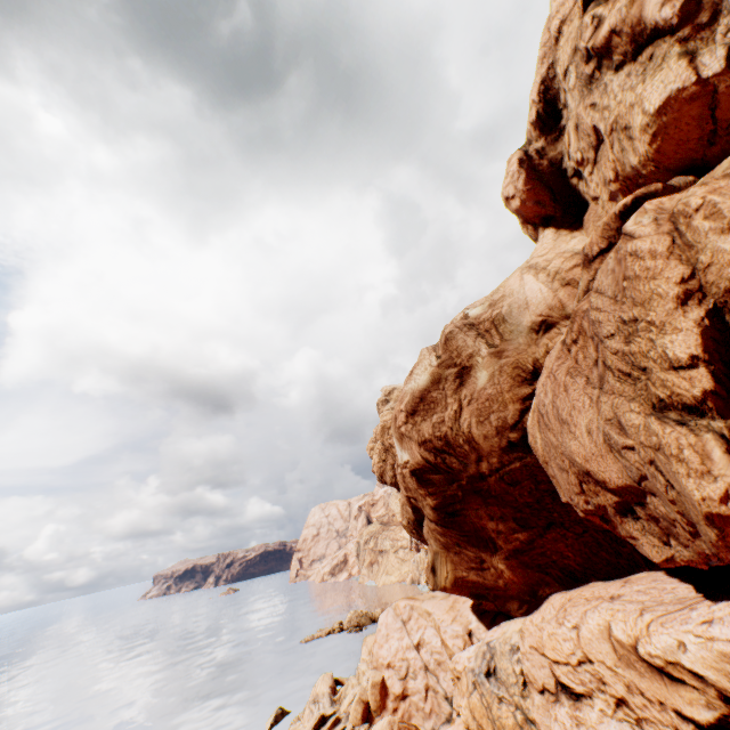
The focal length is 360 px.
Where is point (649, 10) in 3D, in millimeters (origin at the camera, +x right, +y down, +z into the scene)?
(7614, -9476, 9766)

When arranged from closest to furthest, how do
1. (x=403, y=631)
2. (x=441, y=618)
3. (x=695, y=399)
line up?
(x=695, y=399), (x=441, y=618), (x=403, y=631)

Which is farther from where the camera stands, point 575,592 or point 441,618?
point 441,618

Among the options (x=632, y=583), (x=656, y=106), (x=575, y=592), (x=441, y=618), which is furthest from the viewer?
(x=441, y=618)

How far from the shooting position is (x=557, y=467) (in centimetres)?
1330

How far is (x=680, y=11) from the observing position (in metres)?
9.37

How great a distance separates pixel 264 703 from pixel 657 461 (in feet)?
179

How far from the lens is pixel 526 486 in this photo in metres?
17.3

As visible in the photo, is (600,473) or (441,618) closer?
(600,473)

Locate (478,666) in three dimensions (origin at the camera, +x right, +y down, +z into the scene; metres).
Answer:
(6.12, 16.26, 19.67)

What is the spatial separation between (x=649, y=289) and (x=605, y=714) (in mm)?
14561

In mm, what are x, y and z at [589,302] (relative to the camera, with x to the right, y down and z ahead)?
(6419, -1780, 10453)

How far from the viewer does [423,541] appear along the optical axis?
89.2 feet

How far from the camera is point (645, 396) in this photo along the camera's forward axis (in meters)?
8.36

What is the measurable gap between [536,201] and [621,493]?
12.7 m

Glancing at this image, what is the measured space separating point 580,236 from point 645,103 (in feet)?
20.8

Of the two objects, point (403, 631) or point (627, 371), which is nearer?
point (627, 371)

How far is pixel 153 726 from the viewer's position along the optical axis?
4306 cm

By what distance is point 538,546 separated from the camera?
1828 centimetres

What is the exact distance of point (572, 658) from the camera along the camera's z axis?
1359cm

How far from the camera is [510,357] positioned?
1678 centimetres

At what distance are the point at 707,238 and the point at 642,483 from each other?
6072 millimetres

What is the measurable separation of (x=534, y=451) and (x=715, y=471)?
8.68 m
